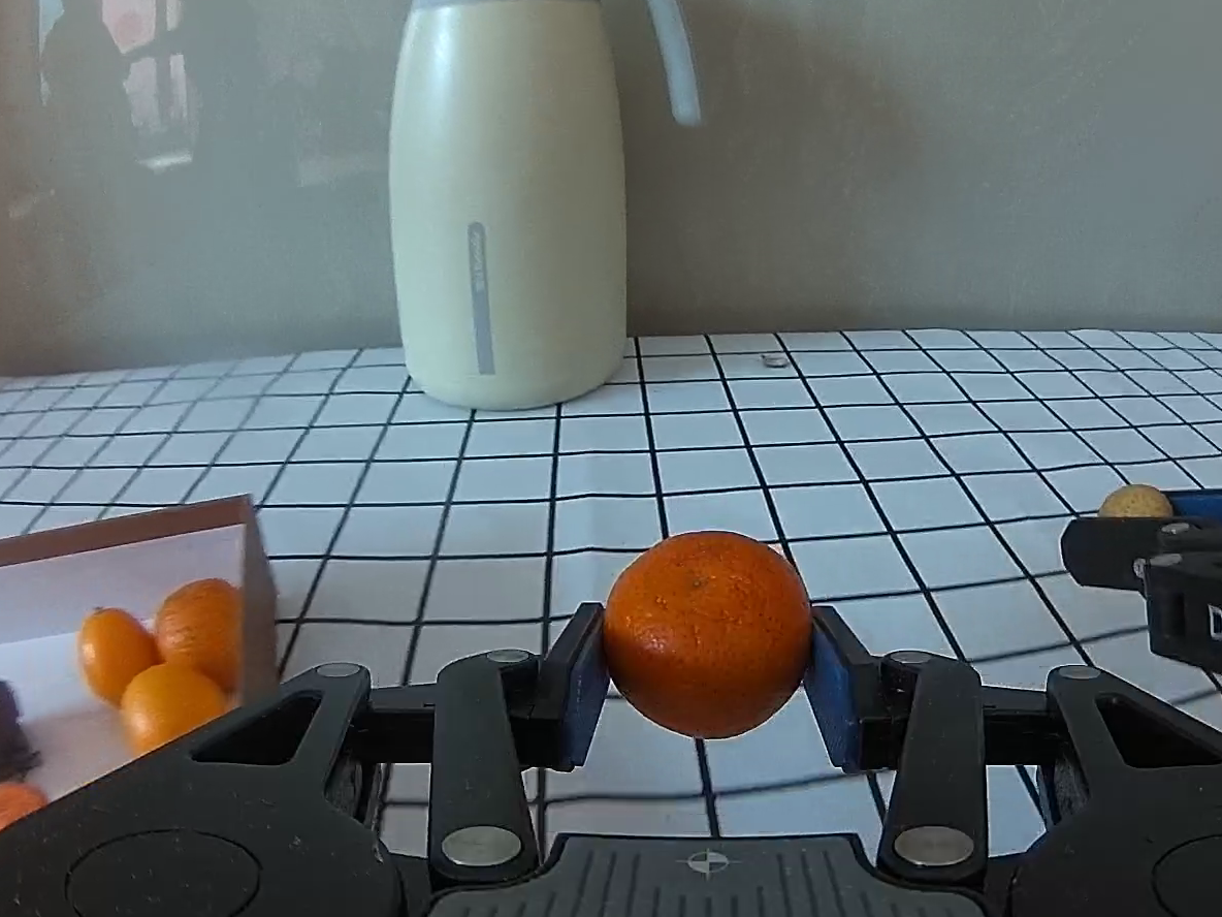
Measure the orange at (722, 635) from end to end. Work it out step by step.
True span ≈ 3.7 cm
Opposite edges: (604, 635), (810, 635)
Apparent span = 810 - 604 = 206 px
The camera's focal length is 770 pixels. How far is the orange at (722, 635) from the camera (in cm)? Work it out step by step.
Depth = focal length × true span / apparent span = 770 × 3.7 / 206 = 13.8 cm
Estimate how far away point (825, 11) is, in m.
0.460
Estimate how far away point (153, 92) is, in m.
0.408
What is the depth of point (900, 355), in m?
0.505
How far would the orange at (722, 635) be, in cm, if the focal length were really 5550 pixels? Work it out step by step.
Depth = focal length × true span / apparent span = 5550 × 3.7 / 206 = 99.7 cm
